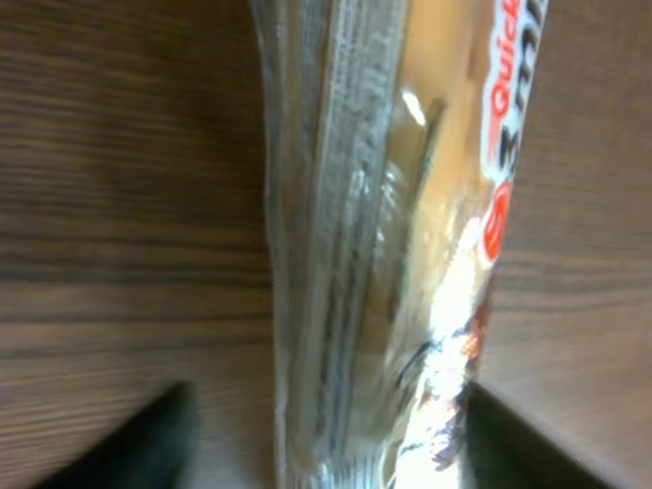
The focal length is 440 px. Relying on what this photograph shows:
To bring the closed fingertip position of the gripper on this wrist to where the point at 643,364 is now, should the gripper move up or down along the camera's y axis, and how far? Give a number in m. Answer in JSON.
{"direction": "down", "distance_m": 0.038}

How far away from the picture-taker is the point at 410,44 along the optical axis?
6.8 centimetres

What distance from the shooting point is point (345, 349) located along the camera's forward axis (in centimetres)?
7.9

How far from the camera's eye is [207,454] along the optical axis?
144mm

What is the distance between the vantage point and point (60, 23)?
89 millimetres

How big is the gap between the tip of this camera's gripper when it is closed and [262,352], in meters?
0.049

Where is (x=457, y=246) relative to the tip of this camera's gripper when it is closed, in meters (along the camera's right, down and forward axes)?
(0.025, -0.034, -0.013)

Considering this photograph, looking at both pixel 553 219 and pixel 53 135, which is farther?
pixel 553 219

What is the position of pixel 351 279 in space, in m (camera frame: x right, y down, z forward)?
(0.004, 0.006, 0.077)

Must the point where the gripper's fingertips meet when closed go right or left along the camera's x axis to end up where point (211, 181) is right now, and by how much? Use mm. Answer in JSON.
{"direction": "left", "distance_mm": 29}

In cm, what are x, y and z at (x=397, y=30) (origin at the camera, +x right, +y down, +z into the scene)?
(1.1, -3.3, 6.7)

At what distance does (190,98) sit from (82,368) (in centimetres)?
7.6

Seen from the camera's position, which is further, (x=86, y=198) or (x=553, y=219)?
(x=553, y=219)

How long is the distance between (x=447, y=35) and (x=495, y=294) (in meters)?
0.132

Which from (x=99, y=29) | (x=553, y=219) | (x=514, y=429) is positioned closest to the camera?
(x=514, y=429)

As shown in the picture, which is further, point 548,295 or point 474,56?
point 548,295

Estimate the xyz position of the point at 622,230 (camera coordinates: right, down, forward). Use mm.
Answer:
(137, -7, 203)

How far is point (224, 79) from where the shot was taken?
0.349 feet

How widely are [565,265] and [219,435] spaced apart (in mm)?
158

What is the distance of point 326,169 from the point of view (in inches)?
2.91

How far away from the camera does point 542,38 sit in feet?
0.473

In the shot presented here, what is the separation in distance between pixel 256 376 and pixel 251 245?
46 millimetres

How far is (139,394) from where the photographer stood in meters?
0.126

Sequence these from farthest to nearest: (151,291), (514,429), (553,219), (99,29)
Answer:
(553,219), (151,291), (99,29), (514,429)

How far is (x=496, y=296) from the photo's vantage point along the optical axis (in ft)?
0.591

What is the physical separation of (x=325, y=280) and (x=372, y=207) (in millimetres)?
15
